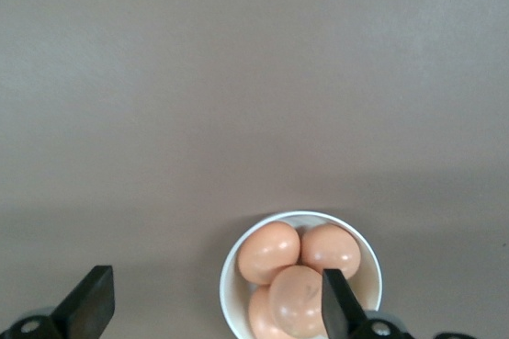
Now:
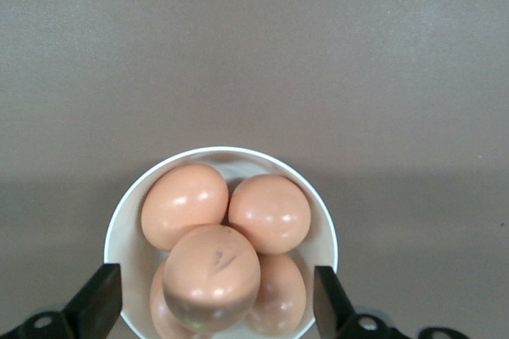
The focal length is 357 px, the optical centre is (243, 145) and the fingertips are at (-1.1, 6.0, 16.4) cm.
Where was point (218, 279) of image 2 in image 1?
[309, 304]
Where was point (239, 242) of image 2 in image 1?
[316, 277]
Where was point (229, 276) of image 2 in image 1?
[316, 301]
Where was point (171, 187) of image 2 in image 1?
[259, 241]
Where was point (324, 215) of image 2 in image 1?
[369, 251]
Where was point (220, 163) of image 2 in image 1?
[289, 218]
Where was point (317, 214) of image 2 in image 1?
[364, 251]
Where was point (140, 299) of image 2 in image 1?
[243, 318]
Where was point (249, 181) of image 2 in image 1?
[313, 230]
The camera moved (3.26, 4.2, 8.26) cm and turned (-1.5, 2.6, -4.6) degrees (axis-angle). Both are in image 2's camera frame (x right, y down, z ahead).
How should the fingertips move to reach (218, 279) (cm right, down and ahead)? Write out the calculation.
In image 1: (309, 304)
Lens distortion: small
Without the rotation = (309, 304) rotated by (1.5, -2.6, 4.6) degrees = (279, 296)
Disparity in x = 279 - 218 = 61 px
Pixels from centre = 279 - 243 = 36 px
Depth = (focal length * move right - pixels from centre * move ahead) / disparity = (357 * 3.26 - 36 * 8.26) / 61 = (1163.82 - 297.36) / 61 = 866.46 / 61 = 14.2 cm
Right of the camera = (x - centre x) * depth / focal length = (218 - 243) * 14.2 / 357 = -1.0 cm
Down from the camera = (y - centre y) * depth / focal length = (279 - 145) * 14.2 / 357 = 5.3 cm
Offset = (right, down, depth) - fingertips = (-1.0, 5.3, 14.2) - (-1.1, 6.0, 16.4) = (0.1, -0.7, -2.2) cm
Between the fingers? yes
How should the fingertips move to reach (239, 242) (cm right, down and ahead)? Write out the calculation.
In image 1: (316, 277)
Lens distortion: small
Without the rotation = (316, 277) rotated by (1.5, -2.6, 4.6) degrees = (288, 270)
Disparity in x = 288 - 239 = 49 px
Pixels from centre = 288 - 243 = 45 px
Depth = (focal length * move right - pixels from centre * move ahead) / disparity = (357 * 3.26 - 45 * 8.26) / 49 = (1163.82 - 371.7) / 49 = 792.12 / 49 = 16.2 cm
Right of the camera = (x - centre x) * depth / focal length = (239 - 243) * 16.2 / 357 = -0.2 cm
Down from the camera = (y - centre y) * depth / focal length = (242 - 145) * 16.2 / 357 = 4.4 cm
Offset = (right, down, depth) - fingertips = (-0.2, 4.4, 16.2) - (-1.1, 6.0, 16.4) = (0.9, -1.6, -0.2) cm
Between the fingers? maybe
